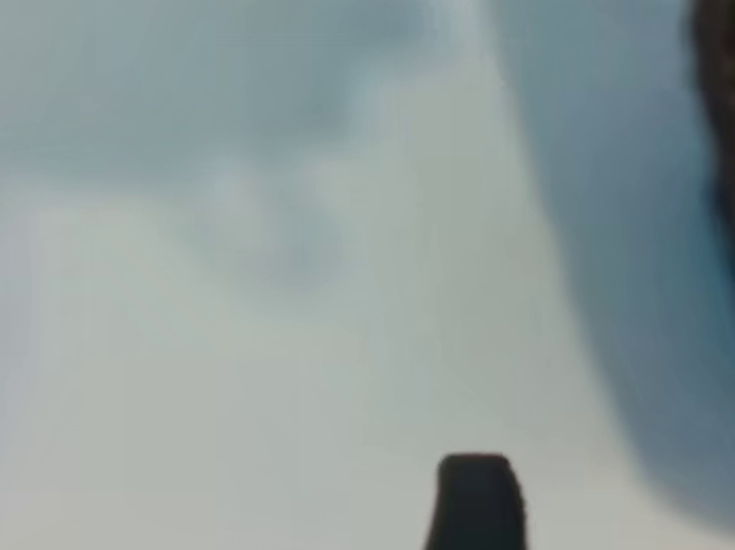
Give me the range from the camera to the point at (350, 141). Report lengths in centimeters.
27.8
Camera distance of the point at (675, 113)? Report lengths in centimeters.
29.6
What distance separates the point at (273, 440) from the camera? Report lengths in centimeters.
27.4
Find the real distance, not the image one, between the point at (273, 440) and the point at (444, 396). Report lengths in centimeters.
4.5
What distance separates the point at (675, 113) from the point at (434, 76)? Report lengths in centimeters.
6.9
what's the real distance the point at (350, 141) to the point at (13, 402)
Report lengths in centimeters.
10.5
